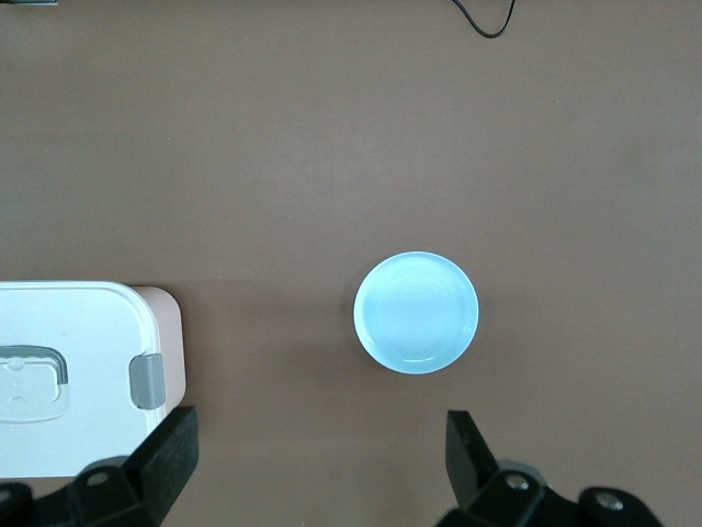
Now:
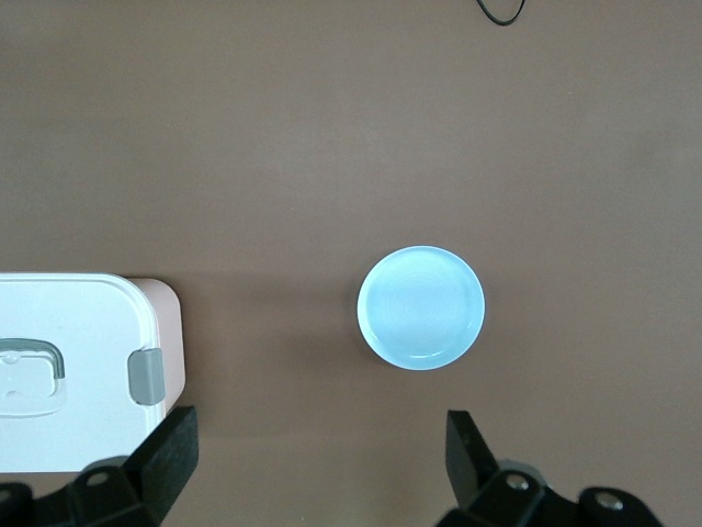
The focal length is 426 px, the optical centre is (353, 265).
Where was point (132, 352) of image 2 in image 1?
[133, 358]
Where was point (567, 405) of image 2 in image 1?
[562, 407]
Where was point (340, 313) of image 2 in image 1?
[337, 318]
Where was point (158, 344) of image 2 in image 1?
[159, 349]
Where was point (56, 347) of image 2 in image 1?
[60, 353]
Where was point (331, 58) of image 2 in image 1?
[326, 72]
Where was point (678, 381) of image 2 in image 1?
[671, 382]
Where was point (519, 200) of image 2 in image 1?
[510, 206]
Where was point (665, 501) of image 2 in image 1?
[662, 502]
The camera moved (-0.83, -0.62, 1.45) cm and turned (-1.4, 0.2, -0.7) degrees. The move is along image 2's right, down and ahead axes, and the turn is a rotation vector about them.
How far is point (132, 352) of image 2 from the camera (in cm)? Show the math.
In image 1: (133, 358)
Lens distortion: small
Corrected for the turn = (133, 358) rotated by (1.4, -0.2, 0.7) degrees = (131, 345)
Disparity in y = 345 - 352 = -7 px, too small to triangulate
Depth: about 48.4 cm
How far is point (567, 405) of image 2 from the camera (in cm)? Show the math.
In image 1: (562, 407)
Lens distortion: small
Corrected for the turn = (562, 407) rotated by (1.4, -0.2, 0.7) degrees = (557, 398)
Disparity in x = 557 - 567 = -10 px
Pixels from centre = 557 - 353 = 204 px
Depth = (focal length * move right - pixels from centre * move ahead) / disparity = (426 * (-0.83) - 204 * 1.45) / (-10) = (-353.58 - 295.8) / (-10) = -649.38 / (-10) = 64.9 cm
